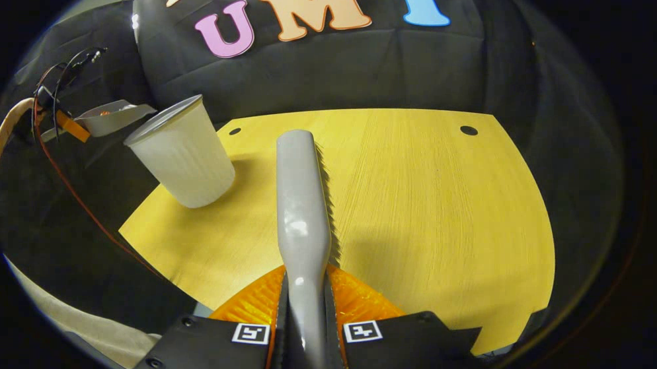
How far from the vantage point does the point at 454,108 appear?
67.1 cm

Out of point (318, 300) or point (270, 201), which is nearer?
point (318, 300)

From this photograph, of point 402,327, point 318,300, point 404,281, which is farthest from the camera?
point 404,281

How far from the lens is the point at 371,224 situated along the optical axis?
1.106 feet

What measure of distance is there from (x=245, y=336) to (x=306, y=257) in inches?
2.52

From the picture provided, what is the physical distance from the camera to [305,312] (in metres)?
0.095

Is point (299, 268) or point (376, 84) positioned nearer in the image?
point (299, 268)

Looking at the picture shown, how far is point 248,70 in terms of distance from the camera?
721mm

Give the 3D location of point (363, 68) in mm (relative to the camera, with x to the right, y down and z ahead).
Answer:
(141, -469, 669)

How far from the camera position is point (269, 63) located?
0.695 metres

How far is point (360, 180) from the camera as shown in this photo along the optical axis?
42.4 cm

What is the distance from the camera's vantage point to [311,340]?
0.083 meters

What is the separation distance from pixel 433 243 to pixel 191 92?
1126 mm

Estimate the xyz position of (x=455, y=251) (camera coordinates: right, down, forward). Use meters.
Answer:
(0.191, 0.106, 0.265)

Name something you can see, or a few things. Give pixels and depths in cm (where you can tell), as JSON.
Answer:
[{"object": "small broom", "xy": [301, 201]}, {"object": "desktop", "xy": [423, 214], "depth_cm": 33.0}, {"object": "bin", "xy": [185, 154], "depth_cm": 35.9}, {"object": "dustpan", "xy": [112, 116]}]

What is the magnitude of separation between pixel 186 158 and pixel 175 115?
10.4 cm

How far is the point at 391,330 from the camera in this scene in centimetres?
6.4

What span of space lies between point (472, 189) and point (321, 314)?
38.2 centimetres
